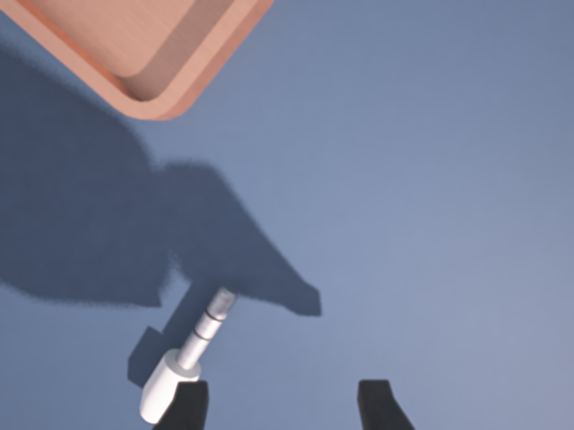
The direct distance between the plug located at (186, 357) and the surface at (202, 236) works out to 0.038 m.
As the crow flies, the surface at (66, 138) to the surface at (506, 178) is 0.132 m.
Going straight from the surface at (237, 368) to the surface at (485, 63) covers 0.120 m.
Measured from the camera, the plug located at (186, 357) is 0.126 m away.
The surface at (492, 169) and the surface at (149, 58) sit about 0.104 m from each other.
